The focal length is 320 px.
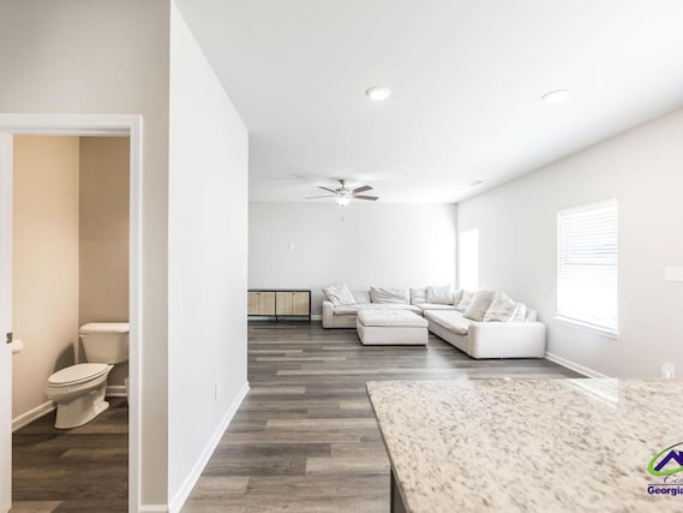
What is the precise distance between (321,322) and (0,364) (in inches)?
220

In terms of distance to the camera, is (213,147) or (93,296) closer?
(213,147)

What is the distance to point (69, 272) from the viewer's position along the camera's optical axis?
9.45 feet

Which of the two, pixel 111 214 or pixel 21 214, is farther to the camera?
pixel 111 214

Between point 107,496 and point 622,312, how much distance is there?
456 centimetres

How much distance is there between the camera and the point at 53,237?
8.96 feet

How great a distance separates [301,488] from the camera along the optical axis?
1.88 meters

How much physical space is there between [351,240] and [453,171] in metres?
3.10

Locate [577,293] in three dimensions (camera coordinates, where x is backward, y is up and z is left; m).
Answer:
(-4.03, -0.46, -2.91)

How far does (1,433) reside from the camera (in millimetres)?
1625

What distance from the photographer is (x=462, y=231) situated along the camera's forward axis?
23.9 feet

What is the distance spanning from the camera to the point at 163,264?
5.27ft

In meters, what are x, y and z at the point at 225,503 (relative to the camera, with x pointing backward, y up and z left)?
(-1.75, -1.35, 0.64)

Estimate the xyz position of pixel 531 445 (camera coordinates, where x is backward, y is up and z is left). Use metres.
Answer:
(-0.78, -0.45, -0.45)

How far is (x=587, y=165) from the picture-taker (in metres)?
3.80

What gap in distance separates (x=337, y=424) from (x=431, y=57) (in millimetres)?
2734

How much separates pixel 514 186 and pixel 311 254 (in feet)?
13.7

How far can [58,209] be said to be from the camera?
9.05ft

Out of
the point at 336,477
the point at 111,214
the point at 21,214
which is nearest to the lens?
the point at 336,477

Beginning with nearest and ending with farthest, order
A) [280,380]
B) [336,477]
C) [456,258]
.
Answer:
1. [336,477]
2. [280,380]
3. [456,258]

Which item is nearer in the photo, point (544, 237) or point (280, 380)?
point (280, 380)

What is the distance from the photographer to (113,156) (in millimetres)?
2965

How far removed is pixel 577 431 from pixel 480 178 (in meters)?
4.93
